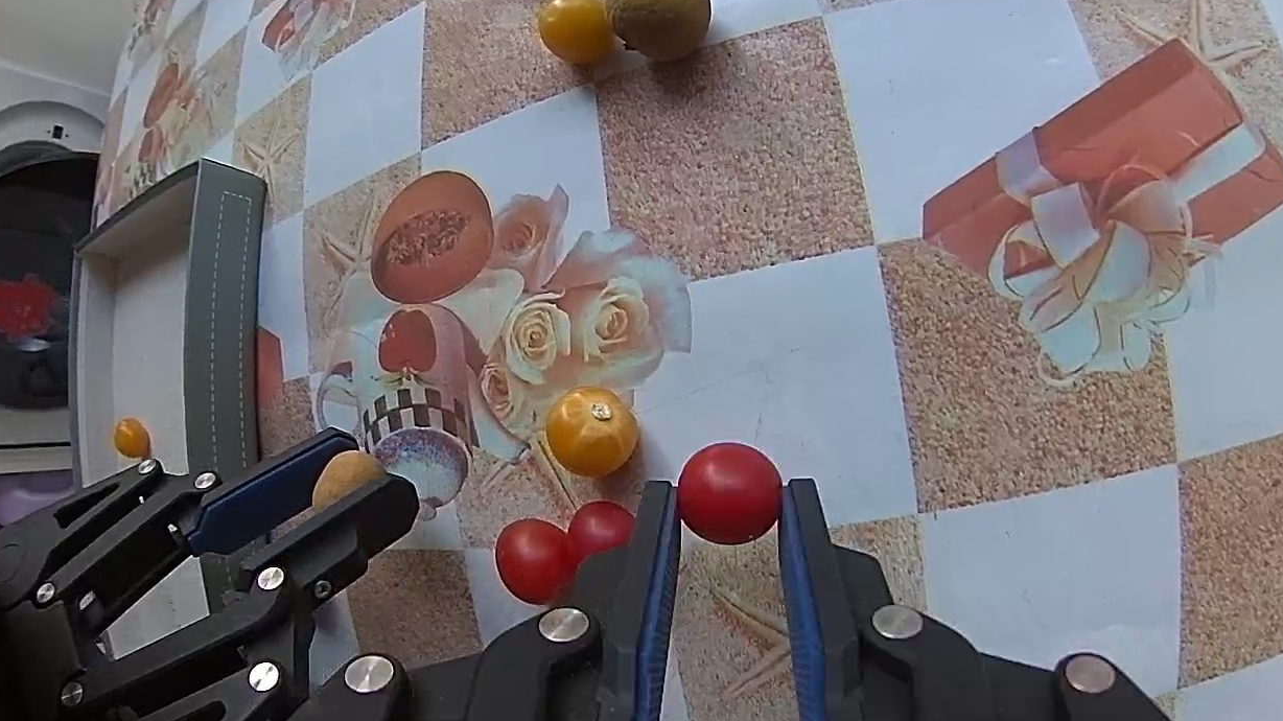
**Could you tell me whether the yellow tomato at (x=592, y=426) would fit into a gap 0.94 centimeters wide? Return a boolean.**
False

**How far into the scene is the red tomato at (x=726, y=487), counting from the camera?**
11.7 centimeters

